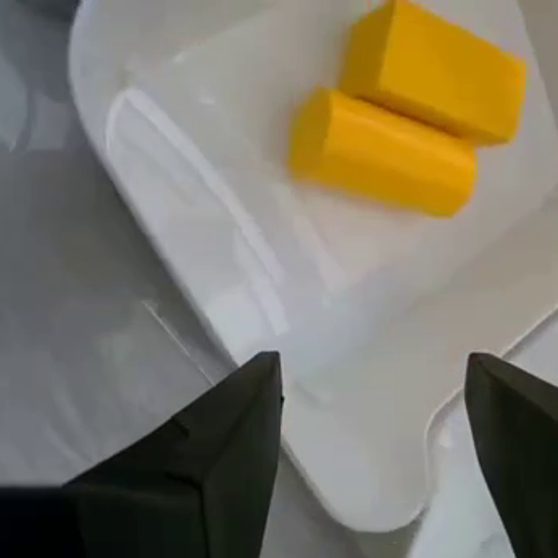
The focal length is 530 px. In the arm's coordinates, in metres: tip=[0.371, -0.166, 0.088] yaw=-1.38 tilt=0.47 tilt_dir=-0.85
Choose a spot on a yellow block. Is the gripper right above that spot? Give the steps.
Yellow block: pixel (421, 70)
Spot straight below the gripper: (247, 312)
Offset right in the image ≈ 0.054 m
Offset up in the image ≈ 0.084 m
Image right, in the arm's axes = (cos(yaw), sin(yaw)) = (cos(-1.38), sin(-1.38)) = (0.190, -0.982)
Image up, in the arm's axes = (-sin(yaw), cos(yaw)) = (0.982, 0.190)
Move = offset right × image right + offset up × image up = 0.054 × (0.190, -0.982) + 0.084 × (0.982, 0.190) = (0.093, -0.037) m
New position = tip + move = (0.371, -0.166) + (0.093, -0.037) = (0.464, -0.203) m
Length of the move = √(0.093² + (-0.037)²) = 0.100 m
Lined up (within 0.02 m)? 0.100 ≥ 0.02, so no
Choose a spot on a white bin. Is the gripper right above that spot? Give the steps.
White bin: pixel (345, 283)
Spot straight below the gripper: (247, 312)
Offset right in the image ≈ 0.041 m
Offset up in the image ≈ 0.009 m
Image right, in the arm's axes = (cos(yaw), sin(yaw)) = (cos(-1.38), sin(-1.38)) = (0.190, -0.982)
Image up, in the arm's axes = (-sin(yaw), cos(yaw)) = (0.982, 0.190)
Move = offset right × image right + offset up × image up = 0.041 × (0.190, -0.982) + 0.009 × (0.982, 0.190) = (0.017, -0.039) m
New position = tip + move = (0.371, -0.166) + (0.017, -0.039) = (0.388, -0.205) m
Length of the move = √(0.017² + (-0.039)²) = 0.043 m
Lined up (within 0.02 m)? 0.043 ≥ 0.02, so no
